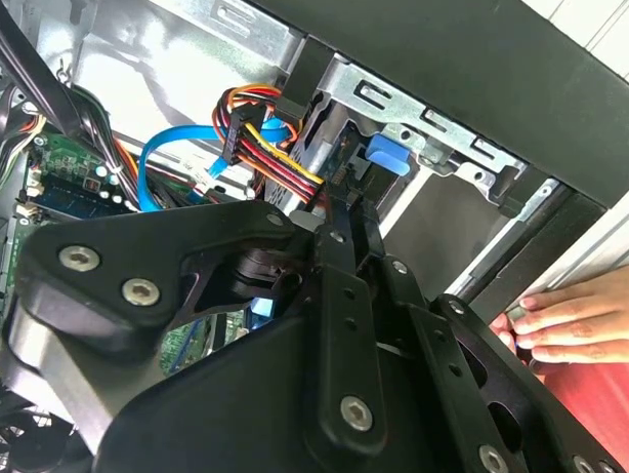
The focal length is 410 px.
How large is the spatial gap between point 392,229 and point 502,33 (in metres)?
0.185

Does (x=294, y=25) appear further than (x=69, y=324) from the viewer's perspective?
Yes

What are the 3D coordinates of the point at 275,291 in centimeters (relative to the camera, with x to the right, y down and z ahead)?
(-1.1, 1.6, 11.9)

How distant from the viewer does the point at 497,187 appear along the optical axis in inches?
6.25

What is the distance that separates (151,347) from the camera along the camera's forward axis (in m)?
0.072

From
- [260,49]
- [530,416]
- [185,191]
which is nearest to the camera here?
[530,416]

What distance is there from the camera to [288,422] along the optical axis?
67 mm

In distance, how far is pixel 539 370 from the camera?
423 mm

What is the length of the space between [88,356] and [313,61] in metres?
0.098

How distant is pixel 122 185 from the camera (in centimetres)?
24.3

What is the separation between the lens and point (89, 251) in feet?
0.249

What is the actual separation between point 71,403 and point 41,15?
0.215 meters

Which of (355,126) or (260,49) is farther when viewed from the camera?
(355,126)

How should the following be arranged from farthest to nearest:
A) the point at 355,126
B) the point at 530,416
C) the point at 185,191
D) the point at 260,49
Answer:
the point at 185,191 → the point at 355,126 → the point at 260,49 → the point at 530,416

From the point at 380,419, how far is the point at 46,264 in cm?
6.2

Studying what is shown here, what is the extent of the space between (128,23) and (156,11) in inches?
0.78

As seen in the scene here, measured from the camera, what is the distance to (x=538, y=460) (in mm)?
84

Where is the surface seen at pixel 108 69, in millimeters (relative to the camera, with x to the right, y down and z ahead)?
(-141, -114, 275)

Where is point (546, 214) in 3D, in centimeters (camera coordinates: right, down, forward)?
(9.1, -0.8, 15.8)

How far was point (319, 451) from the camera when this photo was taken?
62 millimetres

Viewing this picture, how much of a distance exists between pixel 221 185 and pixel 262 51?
17.3cm

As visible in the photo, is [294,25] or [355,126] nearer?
[294,25]

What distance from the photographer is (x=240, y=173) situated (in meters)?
0.277
